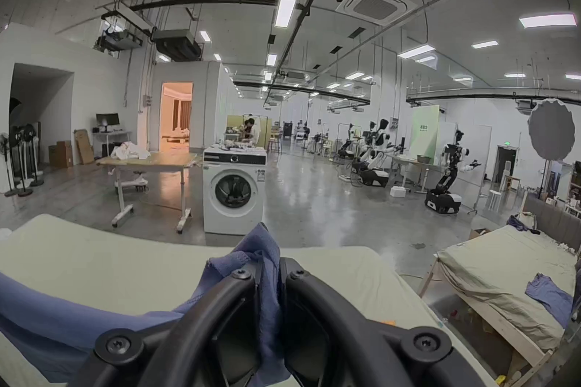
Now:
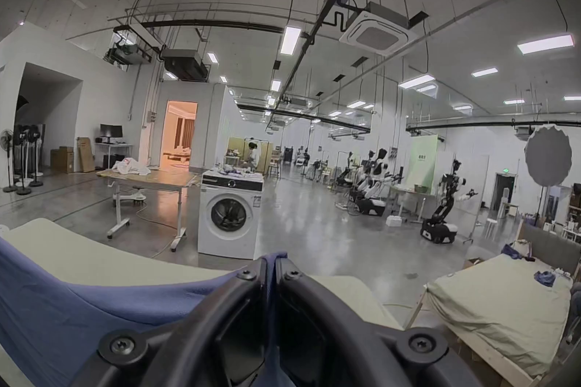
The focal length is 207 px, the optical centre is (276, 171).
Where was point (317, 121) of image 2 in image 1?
[315, 94]
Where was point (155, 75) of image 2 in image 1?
[148, 58]
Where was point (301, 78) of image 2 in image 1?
[297, 51]
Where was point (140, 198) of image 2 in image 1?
[143, 183]
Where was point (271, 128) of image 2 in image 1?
[269, 103]
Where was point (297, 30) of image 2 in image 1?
[292, 1]
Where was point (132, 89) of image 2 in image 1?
[125, 75]
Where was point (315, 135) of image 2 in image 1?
[314, 108]
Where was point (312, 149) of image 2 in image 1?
[312, 123]
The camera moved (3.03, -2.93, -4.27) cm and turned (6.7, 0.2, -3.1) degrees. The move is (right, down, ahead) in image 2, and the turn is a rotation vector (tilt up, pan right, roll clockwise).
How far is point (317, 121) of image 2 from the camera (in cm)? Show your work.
Same point in image 1: (315, 94)
Lens distortion: small
Corrected for the turn = (315, 94) rotated by (-6.7, -0.2, 3.1) degrees = (316, 123)
Shift in y = 123 - 121 = 2 px, too small to triangulate
Depth ≈ 802.8 cm
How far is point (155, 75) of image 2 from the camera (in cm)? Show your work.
Same point in image 1: (148, 58)
Lens distortion: too large to triangulate
Depth ≈ 562.9 cm
